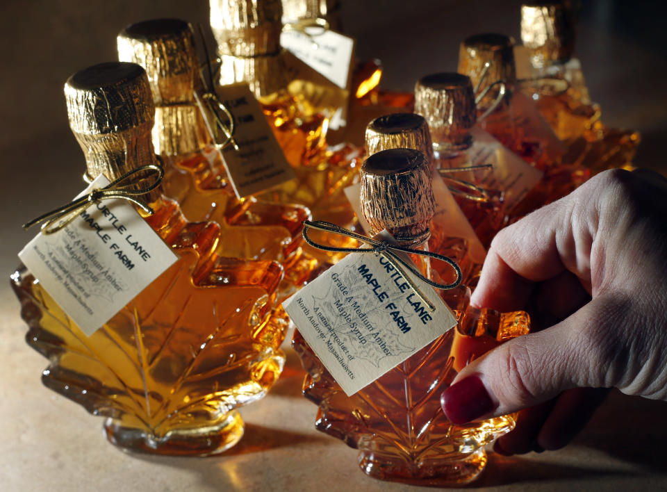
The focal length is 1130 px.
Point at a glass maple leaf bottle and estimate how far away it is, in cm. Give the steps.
Pixel: (173, 317)
Edges: (101, 64), (195, 454)
Size in the image = √((195 − 101)² + (454 − 64)²) = 401 px
Physical size ≈ 13.7 cm
Distance from the camera = focal length × physical size / size in the image = 1130 × 13.7 / 401 = 38.6 cm
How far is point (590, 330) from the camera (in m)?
0.307
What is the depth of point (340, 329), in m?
0.336
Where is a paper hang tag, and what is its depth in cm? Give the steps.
Pixel: (366, 319)
Edges: (291, 319), (455, 317)
Size in the image = √((455 − 291)² + (319 − 317)²) = 164 px
Physical size ≈ 4.8 cm
Distance from the camera = focal length × physical size / size in the image = 1130 × 4.8 / 164 = 33.1 cm
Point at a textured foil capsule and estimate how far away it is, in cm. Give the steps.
Pixel: (169, 81)
Edges: (151, 20), (188, 152)
Size in the image = √((188 − 151)² + (152 − 20)²) = 137 px
Physical size ≈ 4.9 cm
Distance from the camera = focal length × physical size / size in the image = 1130 × 4.9 / 137 = 40.4 cm
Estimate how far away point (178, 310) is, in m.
0.380
